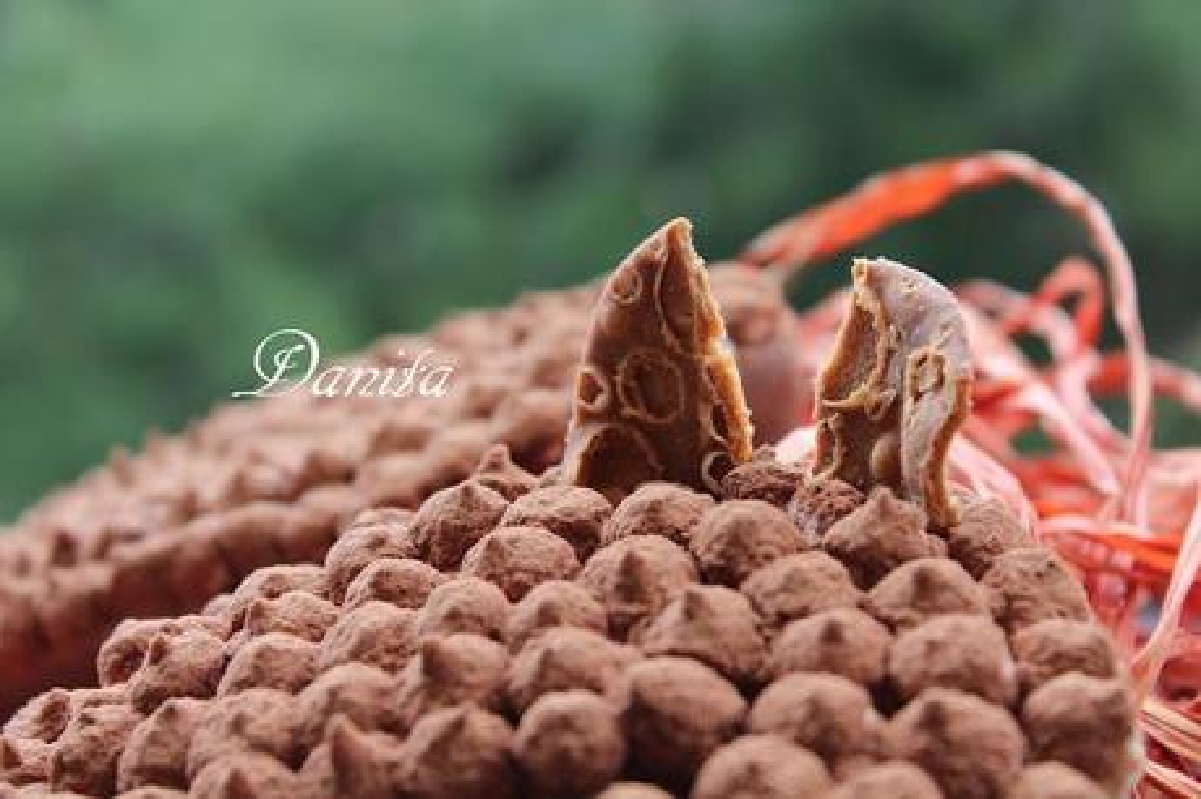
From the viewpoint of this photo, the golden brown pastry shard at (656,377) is 45.8 cm away.
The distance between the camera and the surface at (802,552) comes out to 42.3 cm.
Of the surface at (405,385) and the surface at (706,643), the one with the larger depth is the surface at (405,385).
